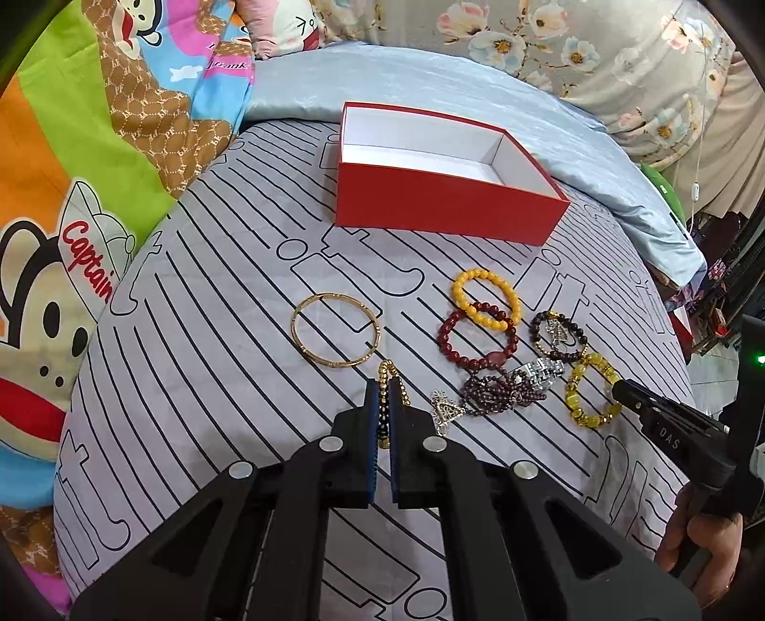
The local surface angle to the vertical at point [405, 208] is 0°.
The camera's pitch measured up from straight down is 33°.
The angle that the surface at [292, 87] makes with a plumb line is 89°.
